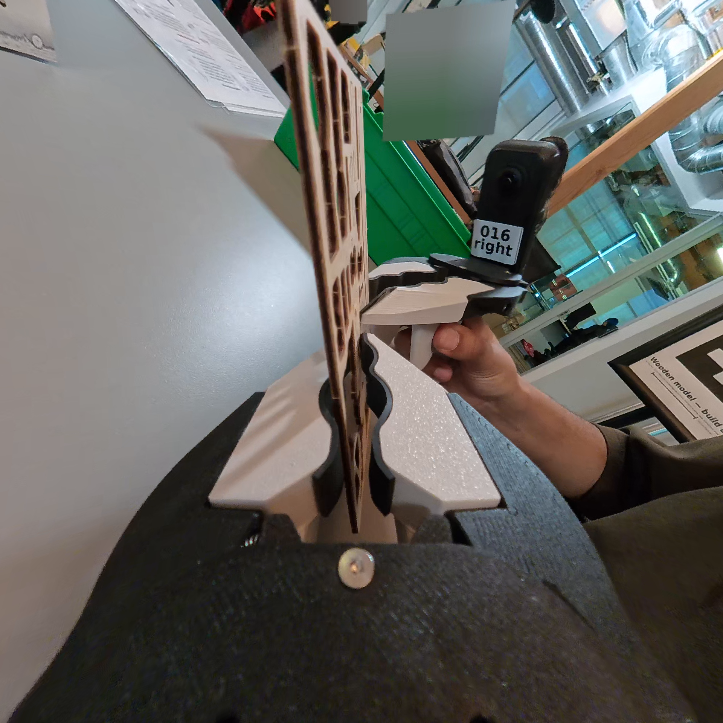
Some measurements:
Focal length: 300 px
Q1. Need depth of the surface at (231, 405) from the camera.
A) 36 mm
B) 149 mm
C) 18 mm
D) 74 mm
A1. B

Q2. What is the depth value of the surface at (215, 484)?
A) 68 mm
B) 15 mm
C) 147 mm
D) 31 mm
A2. A

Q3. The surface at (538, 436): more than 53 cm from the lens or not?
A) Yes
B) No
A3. B

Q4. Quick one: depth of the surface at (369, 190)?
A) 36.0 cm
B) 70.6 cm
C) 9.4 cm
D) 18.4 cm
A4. A

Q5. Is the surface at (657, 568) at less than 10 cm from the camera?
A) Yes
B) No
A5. B

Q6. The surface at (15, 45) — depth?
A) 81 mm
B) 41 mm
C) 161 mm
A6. C

